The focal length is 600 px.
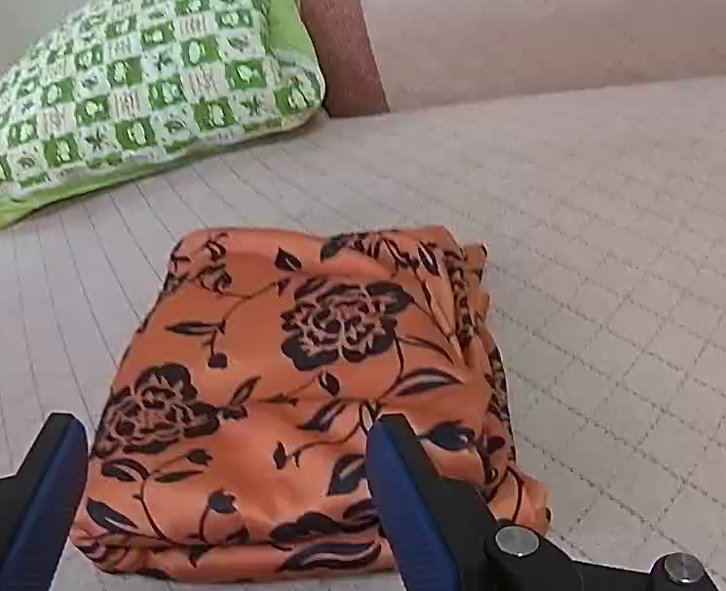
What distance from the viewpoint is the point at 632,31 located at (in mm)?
654

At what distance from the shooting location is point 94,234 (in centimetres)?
64.2

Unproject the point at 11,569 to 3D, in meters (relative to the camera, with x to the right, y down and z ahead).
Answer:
(-0.048, 0.041, 0.068)

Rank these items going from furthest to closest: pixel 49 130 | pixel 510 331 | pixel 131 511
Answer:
pixel 49 130, pixel 510 331, pixel 131 511

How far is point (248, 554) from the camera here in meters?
0.27

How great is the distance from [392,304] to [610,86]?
528 mm

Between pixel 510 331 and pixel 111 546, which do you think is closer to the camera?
pixel 111 546

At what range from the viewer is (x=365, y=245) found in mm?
415

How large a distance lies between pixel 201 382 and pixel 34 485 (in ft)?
0.83

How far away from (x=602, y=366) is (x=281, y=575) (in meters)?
0.23

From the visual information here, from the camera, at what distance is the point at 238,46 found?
643mm

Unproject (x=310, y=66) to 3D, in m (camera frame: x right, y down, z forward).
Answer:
(-0.057, -0.280, 0.699)

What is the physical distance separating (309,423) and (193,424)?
0.07 m

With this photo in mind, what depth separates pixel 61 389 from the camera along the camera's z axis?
42.9cm

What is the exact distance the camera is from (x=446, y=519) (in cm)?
9.0

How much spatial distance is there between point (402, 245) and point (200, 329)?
0.14 m

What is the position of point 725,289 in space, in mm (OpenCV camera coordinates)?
(266, 0, 376)

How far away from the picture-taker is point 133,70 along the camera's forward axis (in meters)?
0.65

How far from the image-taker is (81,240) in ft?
2.09

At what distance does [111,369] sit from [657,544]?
1.316ft

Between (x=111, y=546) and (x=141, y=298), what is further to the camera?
(x=141, y=298)

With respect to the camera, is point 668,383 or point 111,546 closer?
point 111,546

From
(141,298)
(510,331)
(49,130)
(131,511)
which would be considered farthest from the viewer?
(49,130)
